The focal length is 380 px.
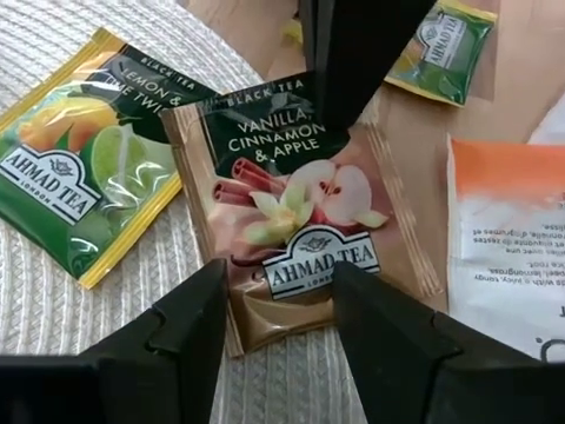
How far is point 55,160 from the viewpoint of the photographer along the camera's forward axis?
0.11 meters

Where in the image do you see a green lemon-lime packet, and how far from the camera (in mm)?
[74,153], 113 mm

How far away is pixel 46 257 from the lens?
0.10m

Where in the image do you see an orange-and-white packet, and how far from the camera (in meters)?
[532,236], 0.121 meters

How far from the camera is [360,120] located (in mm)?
125

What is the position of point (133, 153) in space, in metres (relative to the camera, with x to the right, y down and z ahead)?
(-0.047, -0.018, 0.116)

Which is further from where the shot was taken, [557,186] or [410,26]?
[557,186]

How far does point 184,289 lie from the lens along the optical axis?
0.08m

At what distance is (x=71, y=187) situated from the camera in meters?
0.11

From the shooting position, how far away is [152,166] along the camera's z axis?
11.5cm

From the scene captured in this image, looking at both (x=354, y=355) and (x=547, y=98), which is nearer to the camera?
(x=354, y=355)

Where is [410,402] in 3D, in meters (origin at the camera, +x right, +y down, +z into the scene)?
(0.022, 0.034, 0.069)

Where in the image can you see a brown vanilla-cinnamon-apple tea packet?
(298,224)

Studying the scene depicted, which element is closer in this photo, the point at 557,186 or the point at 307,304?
the point at 307,304

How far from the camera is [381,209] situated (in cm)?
11.6

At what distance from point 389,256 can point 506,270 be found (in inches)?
1.40

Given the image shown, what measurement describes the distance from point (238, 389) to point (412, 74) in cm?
12.4

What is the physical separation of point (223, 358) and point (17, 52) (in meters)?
0.13

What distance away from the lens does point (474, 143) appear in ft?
0.45

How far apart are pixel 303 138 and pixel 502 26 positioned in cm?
11.5
